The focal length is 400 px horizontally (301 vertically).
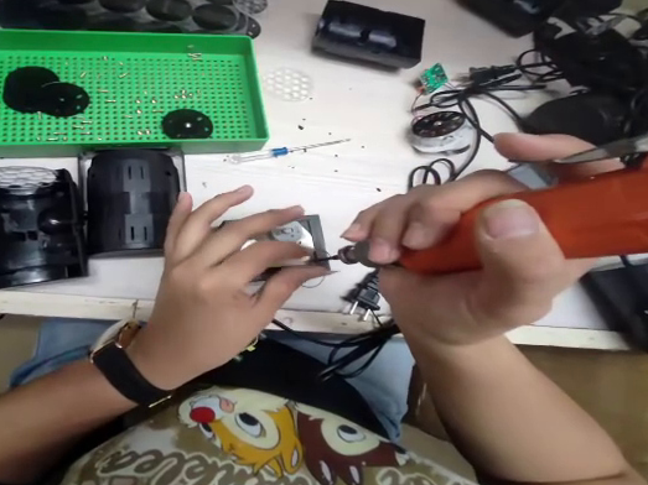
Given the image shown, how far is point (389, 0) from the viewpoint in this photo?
46.0 centimetres

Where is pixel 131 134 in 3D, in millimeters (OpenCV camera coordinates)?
(-169, -126, 316)

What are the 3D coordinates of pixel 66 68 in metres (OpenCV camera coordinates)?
(-0.235, -0.211, 0.306)

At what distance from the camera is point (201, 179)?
0.34 m

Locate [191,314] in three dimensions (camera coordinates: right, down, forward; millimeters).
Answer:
(-72, 52, 214)

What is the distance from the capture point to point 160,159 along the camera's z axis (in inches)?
12.19

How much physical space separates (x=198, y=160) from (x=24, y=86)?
0.18m

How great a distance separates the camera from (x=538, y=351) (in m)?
0.59

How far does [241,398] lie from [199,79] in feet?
1.16

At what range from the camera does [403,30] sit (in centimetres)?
43.4

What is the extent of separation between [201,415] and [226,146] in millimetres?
270

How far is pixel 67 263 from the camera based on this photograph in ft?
0.82

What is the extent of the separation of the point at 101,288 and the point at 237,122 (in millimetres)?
225

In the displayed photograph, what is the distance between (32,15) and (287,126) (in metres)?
0.29

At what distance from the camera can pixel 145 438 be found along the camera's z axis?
21.1cm

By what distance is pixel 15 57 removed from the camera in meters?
0.29

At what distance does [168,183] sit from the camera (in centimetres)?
29.9

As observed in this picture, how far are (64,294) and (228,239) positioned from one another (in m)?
0.16
